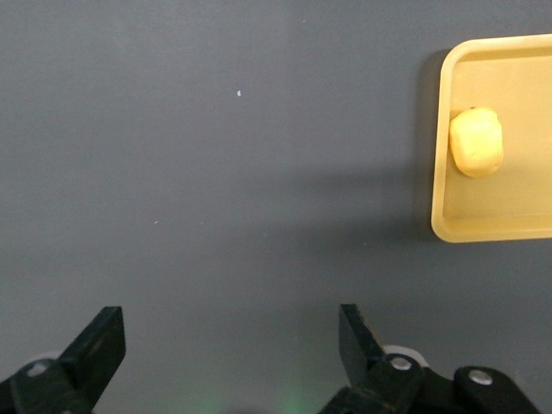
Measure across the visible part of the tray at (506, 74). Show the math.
Real span ≈ 26.5 cm
Edge pixels: (494, 38), (494, 239)
Span in the image = 239 − 38 = 201 px
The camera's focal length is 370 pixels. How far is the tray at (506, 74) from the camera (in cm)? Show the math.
Distance = focal length × real span ÷ span in the image = 370 × 26.5 ÷ 201 = 48.8 cm
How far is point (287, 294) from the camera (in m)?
0.568
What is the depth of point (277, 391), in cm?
61.9
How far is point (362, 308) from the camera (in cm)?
57.2
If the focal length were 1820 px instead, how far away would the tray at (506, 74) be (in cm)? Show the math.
Distance = focal length × real span ÷ span in the image = 1820 × 26.5 ÷ 201 = 240.0 cm
